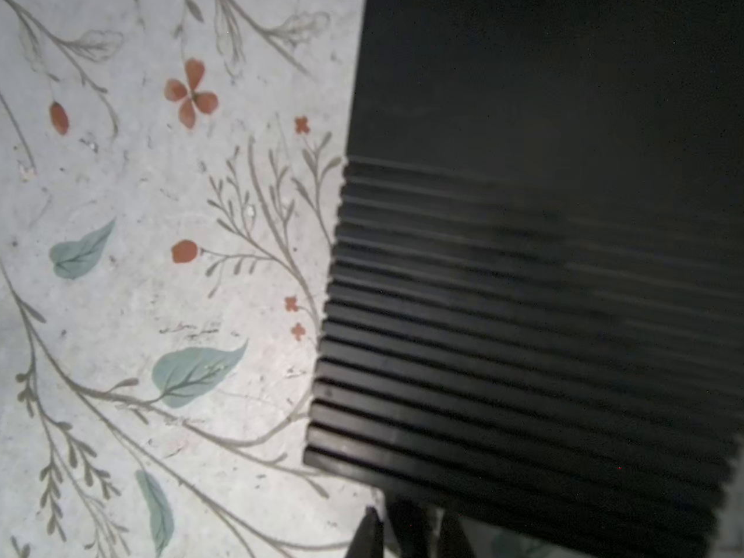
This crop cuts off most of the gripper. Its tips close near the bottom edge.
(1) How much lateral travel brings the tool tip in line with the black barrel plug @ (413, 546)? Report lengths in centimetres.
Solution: 0.2 right
